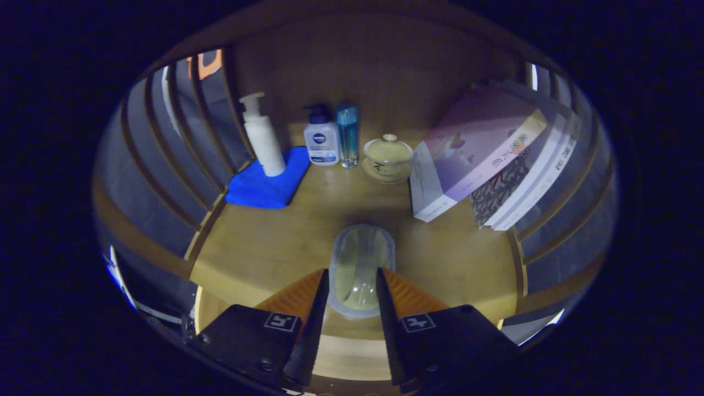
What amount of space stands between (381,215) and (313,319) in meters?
0.199

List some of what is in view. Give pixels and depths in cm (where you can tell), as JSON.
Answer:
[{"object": "wooden countertop", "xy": [259, 248], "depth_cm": 21.6}, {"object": "slim blue bottle", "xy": [347, 136], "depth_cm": 27.3}, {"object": "blue-capped pump bottle", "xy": [321, 139], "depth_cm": 28.1}, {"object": "lidded ceramic cup", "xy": [388, 158], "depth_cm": 25.7}, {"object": "blue cloth", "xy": [267, 184], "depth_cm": 27.6}, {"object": "clear plastic container", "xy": [359, 264]}]

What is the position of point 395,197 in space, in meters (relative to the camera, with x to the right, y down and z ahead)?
(0.061, -0.006, 0.279)

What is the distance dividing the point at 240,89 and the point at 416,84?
0.323m

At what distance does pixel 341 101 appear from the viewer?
25.2cm

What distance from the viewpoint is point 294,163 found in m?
0.312

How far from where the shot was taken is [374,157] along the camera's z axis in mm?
262

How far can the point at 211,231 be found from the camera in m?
0.227

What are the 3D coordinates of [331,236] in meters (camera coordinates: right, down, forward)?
(-0.035, 0.057, 0.233)

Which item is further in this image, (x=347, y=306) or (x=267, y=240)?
(x=267, y=240)

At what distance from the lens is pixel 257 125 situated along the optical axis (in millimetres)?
222

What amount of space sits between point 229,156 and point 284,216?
186 millimetres

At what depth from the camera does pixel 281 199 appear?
26.2 cm

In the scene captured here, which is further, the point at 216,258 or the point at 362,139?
the point at 362,139

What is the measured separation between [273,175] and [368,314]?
29.0cm

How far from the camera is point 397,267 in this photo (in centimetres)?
20.1

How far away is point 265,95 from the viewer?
23.7cm

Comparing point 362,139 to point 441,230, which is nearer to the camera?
point 441,230
